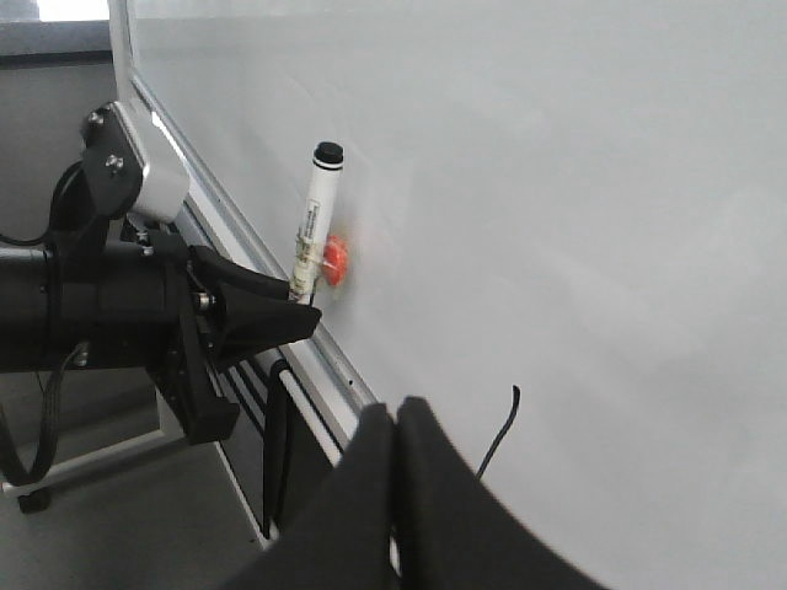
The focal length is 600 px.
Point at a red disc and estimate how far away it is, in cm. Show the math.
Position in the image: (335, 255)
Opposite edges: (335, 235), (335, 285)
Apparent span = 285 - 235 = 50 px
Physical span ≈ 3.0 cm
Depth = focal length · physical span / apparent span = 600 · 3.0 / 50 = 36.0 cm
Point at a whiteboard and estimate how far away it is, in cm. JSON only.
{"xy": [561, 218], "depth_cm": 21.4}
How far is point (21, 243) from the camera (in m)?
0.283
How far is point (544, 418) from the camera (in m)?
0.246
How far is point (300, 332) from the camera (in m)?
0.343
